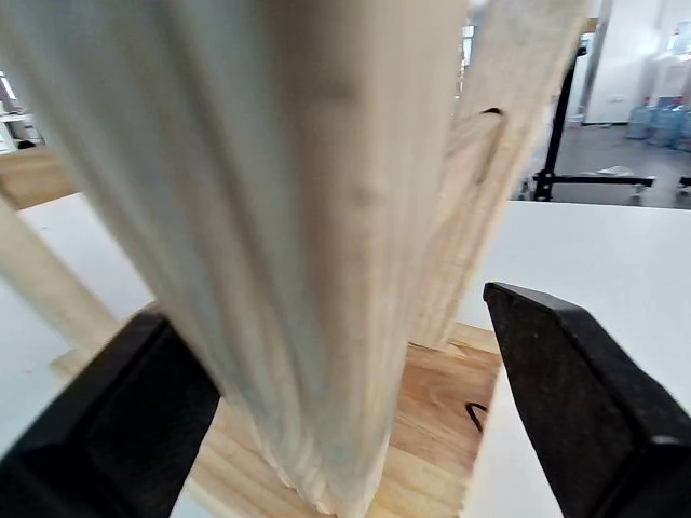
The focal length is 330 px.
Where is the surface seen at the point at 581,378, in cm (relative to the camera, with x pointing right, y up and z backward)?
(4.0, -1.8, -5.8)

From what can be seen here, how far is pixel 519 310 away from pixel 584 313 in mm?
16

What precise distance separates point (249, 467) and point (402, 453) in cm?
7.4

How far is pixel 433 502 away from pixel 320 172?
0.157 metres

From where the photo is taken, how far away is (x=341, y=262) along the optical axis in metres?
0.048

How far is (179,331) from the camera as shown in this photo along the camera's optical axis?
2.57 inches

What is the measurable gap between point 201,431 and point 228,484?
0.106 m

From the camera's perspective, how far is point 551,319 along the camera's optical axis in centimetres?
6.7

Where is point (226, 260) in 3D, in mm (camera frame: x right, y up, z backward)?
(-20, 2, -50)

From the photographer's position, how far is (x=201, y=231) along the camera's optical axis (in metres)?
0.048

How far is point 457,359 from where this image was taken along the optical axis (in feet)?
0.693

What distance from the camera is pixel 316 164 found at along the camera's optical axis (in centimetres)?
3.9

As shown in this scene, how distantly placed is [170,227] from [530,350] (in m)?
0.076

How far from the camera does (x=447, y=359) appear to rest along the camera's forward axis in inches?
8.35

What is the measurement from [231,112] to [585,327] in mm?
70

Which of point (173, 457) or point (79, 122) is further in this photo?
point (173, 457)

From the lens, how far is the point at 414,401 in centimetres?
18.8

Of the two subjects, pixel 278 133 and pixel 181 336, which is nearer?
pixel 278 133

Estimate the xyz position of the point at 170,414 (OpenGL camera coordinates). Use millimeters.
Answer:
(-36, -27, -65)

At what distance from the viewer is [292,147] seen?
1.51 inches

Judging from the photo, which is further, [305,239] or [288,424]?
[288,424]
